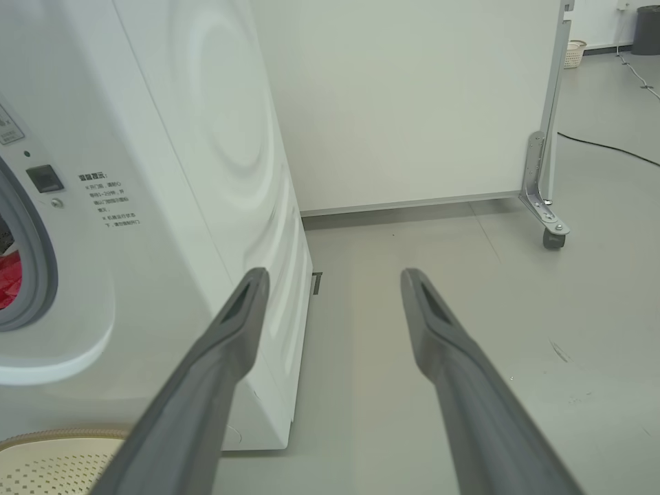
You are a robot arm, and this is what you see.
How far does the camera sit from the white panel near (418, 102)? The white panel near (418, 102) sits about 0.818 m away.
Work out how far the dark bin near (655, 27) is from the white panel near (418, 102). Approximately 2.940 m.
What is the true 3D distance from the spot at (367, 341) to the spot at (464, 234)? Around 0.450 m.
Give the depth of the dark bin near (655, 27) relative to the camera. Estimated at 2.425 m.
